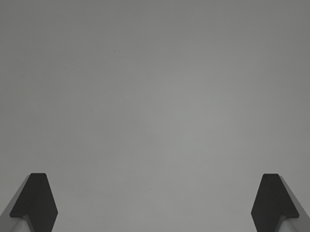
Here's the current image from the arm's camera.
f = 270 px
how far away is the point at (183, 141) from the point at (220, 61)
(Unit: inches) Roughly 3 in in a straight line.
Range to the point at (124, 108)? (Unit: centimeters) About 22 cm from the camera.
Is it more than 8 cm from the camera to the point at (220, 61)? yes
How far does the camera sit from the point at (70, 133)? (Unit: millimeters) Somewhere near 239 mm.
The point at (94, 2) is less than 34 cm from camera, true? yes
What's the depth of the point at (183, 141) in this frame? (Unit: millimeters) Looks like 230 mm.
